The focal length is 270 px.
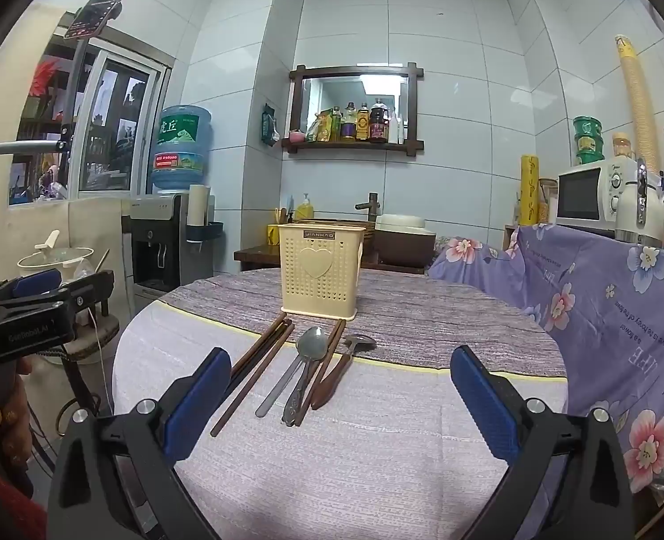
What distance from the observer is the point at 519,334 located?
1.241 feet

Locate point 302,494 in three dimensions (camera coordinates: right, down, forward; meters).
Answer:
(-0.022, 0.151, 0.136)

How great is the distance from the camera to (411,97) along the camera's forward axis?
3.974 ft

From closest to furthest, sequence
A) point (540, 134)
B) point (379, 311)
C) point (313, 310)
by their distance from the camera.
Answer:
1. point (313, 310)
2. point (379, 311)
3. point (540, 134)

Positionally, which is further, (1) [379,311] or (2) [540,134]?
(2) [540,134]

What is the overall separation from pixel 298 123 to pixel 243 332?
1.368 metres

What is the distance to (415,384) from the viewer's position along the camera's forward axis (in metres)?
0.277

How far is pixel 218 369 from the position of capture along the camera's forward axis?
9.1 centimetres

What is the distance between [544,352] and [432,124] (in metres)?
1.315

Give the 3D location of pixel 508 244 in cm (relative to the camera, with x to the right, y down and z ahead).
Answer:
(92.6, -13.3, 121.7)

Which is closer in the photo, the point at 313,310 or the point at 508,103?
the point at 313,310

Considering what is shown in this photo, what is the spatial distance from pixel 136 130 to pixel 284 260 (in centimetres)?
120.3

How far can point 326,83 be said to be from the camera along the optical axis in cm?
132.4

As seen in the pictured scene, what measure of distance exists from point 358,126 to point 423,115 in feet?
1.201

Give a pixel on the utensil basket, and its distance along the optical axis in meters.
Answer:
(321,275), 0.449 meters

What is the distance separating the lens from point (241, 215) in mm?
1158

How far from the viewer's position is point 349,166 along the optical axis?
1395 millimetres

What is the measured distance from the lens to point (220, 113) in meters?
1.088
